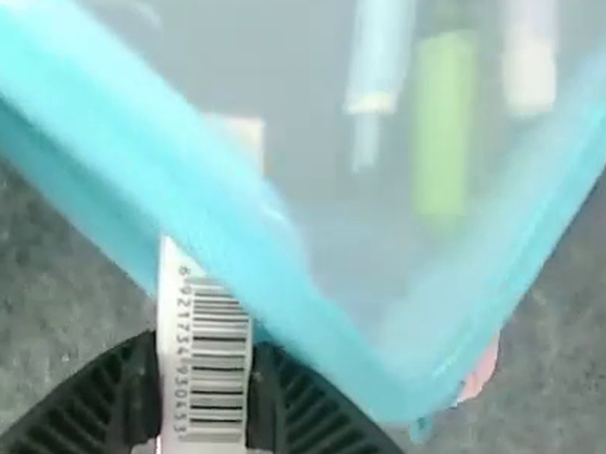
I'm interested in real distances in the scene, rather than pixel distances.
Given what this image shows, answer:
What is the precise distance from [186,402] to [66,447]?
31 millimetres

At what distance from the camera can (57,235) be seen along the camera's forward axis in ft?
0.742

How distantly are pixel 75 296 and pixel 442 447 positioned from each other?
0.144 metres

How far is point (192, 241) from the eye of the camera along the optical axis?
12.3cm

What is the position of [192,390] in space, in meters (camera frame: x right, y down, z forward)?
(-0.020, 0.030, 0.124)

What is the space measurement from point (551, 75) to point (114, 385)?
0.173 metres

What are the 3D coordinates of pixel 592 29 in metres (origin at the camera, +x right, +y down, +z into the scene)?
(0.089, -0.061, 0.225)

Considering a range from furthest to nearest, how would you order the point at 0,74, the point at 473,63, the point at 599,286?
the point at 599,286 → the point at 473,63 → the point at 0,74

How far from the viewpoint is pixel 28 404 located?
0.787 ft

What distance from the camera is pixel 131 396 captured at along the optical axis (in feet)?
0.366

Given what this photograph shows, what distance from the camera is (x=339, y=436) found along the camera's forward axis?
104 millimetres

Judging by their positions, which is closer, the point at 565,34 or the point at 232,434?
the point at 232,434

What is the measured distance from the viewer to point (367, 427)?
10.6 centimetres

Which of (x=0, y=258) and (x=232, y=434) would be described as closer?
(x=232, y=434)

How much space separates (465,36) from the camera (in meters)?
0.219

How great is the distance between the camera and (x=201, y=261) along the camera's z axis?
0.407 ft

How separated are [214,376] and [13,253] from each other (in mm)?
131
